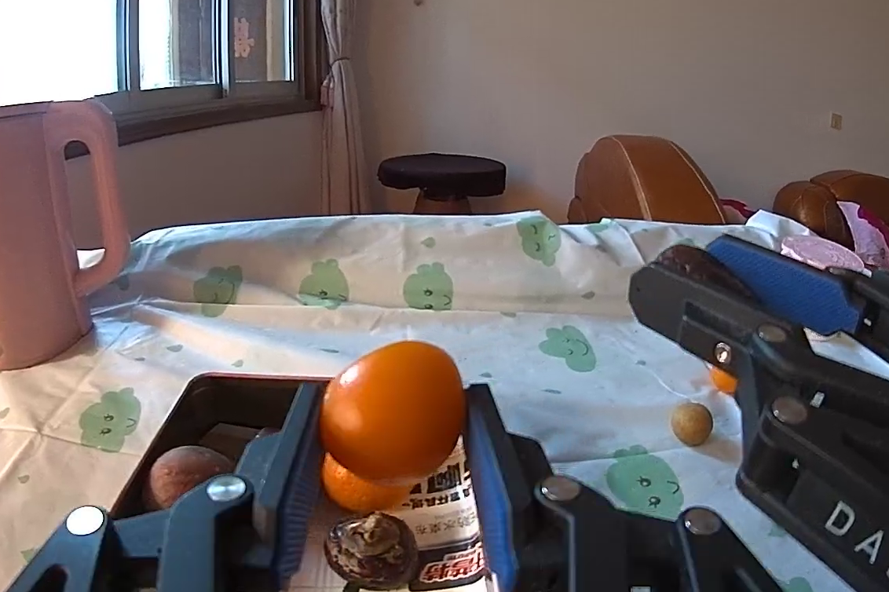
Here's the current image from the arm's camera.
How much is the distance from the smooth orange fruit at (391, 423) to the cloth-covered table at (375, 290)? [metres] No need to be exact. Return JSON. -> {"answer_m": 0.32}
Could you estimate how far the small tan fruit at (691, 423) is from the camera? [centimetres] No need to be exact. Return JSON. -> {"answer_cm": 24}
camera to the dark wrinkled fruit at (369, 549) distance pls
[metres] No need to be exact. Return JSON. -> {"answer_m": 0.17}
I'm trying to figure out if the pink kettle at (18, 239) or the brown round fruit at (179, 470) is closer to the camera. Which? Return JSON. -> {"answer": "brown round fruit"}
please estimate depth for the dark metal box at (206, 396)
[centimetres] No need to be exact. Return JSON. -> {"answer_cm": 25}
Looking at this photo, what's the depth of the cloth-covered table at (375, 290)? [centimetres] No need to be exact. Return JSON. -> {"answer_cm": 42}
